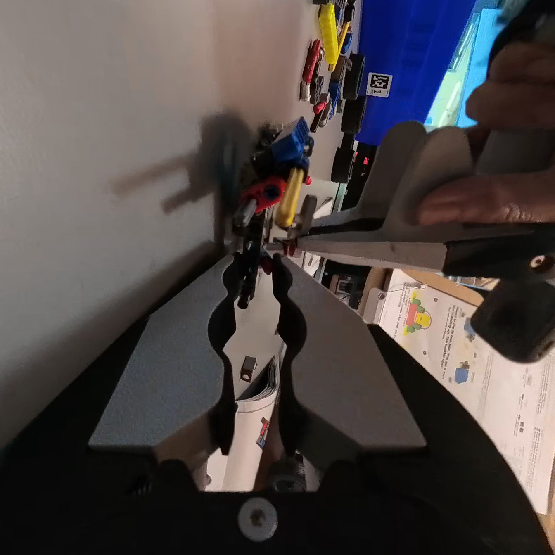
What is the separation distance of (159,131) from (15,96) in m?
0.038

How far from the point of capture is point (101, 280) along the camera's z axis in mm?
76

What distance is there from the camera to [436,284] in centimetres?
54.7

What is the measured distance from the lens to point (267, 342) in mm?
298

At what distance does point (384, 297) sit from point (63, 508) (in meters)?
0.476

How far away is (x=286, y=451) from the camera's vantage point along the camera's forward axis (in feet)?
1.141

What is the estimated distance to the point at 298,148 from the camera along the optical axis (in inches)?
4.70

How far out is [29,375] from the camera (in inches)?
2.46

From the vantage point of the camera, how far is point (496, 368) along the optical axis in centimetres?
56.4

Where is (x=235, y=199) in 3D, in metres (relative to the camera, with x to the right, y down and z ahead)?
(-0.019, -0.034, 0.146)

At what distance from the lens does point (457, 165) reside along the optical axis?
145mm

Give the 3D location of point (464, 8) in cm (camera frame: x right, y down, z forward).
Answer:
(17.3, -25.0, 33.1)

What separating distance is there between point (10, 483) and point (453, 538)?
0.071 meters

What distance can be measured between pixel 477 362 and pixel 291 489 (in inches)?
14.75

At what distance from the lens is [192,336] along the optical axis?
3.43 inches

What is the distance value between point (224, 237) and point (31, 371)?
0.091m

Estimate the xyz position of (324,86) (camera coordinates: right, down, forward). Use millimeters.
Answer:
(37, -151, 274)
